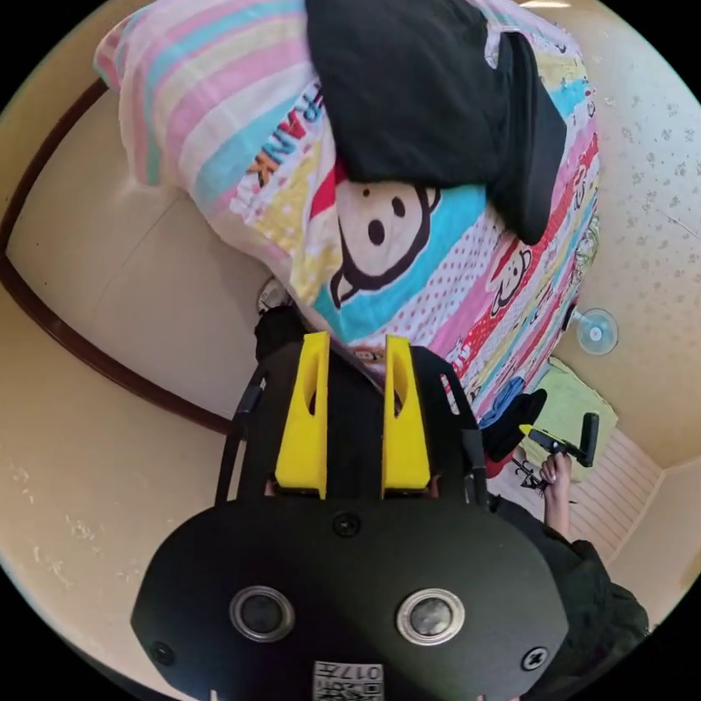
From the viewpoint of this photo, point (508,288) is 42.1 centimetres away.
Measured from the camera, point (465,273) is 30.1 centimetres away.
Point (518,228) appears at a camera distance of 27.8 centimetres.
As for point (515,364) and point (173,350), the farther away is point (515,364).
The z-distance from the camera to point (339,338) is 26.0 centimetres.
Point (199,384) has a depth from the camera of 74.7 centimetres.
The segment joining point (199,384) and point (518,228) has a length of 98.4 centimetres.
